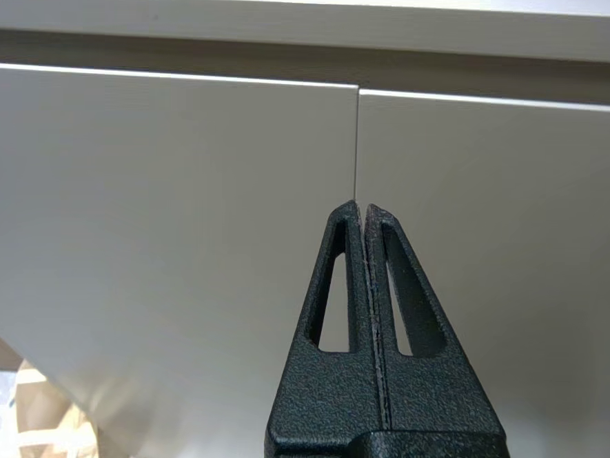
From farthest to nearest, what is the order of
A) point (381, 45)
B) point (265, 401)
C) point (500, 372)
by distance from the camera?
point (265, 401) → point (500, 372) → point (381, 45)

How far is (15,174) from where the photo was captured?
39.8 centimetres

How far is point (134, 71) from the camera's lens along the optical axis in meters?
0.305

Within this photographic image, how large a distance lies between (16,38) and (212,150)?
0.146m

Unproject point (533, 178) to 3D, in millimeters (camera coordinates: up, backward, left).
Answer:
(34, -297, -155)

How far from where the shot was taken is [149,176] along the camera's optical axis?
14.49 inches

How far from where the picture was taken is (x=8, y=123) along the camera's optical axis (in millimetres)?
357

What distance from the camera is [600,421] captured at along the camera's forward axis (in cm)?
51.6

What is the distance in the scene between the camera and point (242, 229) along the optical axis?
15.42 inches

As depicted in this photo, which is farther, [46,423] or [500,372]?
[46,423]

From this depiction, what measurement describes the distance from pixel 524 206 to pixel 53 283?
0.499 m

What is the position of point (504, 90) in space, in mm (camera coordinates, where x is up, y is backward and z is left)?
(84, -266, -122)

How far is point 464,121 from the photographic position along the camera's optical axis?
27.8cm

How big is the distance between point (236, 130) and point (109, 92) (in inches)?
3.58

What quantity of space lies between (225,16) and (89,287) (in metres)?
0.369

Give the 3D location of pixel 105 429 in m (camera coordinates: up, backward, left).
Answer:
(-0.402, -0.909, 0.400)

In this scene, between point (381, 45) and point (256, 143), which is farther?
point (256, 143)

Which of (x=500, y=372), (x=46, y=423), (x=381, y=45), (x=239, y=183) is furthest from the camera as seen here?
(x=46, y=423)

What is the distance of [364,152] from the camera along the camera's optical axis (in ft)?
1.015

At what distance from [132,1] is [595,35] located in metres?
0.263

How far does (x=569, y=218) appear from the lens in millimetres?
314

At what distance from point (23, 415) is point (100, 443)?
154mm

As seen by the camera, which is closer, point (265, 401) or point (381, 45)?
point (381, 45)
